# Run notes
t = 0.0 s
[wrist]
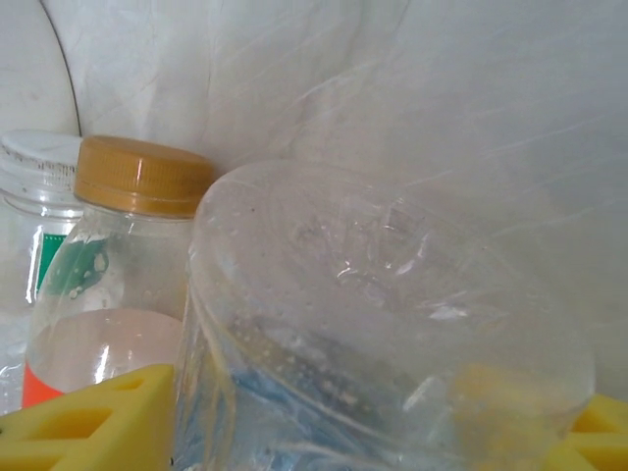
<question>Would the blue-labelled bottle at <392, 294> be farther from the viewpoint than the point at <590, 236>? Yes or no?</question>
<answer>Yes.</answer>
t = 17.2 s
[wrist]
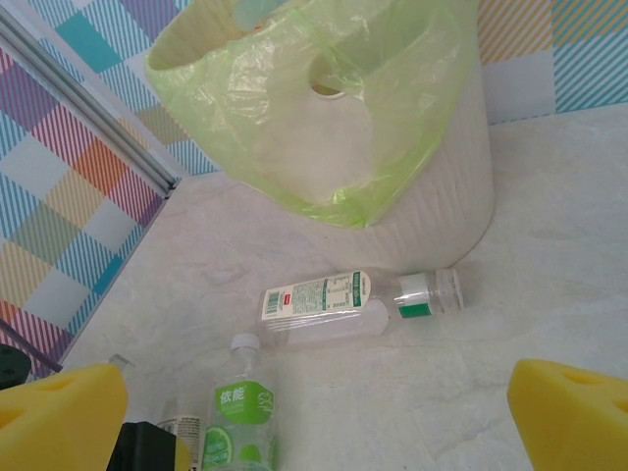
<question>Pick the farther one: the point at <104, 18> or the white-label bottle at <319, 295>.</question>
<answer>point at <104, 18></answer>
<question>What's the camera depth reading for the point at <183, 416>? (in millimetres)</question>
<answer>387</answer>
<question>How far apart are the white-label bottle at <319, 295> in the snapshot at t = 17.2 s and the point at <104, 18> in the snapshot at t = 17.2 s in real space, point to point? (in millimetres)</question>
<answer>555</answer>
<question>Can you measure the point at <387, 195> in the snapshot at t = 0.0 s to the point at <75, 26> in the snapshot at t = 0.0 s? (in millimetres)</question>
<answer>181</answer>
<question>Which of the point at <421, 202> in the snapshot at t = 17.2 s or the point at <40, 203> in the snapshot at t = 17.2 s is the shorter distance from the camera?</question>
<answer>point at <421, 202> in the snapshot at t = 17.2 s</answer>
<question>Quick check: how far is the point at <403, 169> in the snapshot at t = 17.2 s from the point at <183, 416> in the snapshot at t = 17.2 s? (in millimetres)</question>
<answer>321</answer>
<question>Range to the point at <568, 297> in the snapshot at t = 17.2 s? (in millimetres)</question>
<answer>335</answer>
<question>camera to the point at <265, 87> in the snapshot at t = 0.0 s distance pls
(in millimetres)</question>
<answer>124</answer>
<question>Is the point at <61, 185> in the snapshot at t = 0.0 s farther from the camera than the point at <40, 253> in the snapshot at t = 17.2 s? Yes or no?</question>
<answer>No.</answer>
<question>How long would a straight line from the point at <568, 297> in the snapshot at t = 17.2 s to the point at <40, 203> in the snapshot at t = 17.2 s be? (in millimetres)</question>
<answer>818</answer>
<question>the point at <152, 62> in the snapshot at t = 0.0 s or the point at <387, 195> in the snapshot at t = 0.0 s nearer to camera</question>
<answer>point at <387, 195> in the snapshot at t = 0.0 s</answer>
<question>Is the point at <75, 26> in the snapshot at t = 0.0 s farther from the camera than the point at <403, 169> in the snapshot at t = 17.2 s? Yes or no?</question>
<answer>No.</answer>
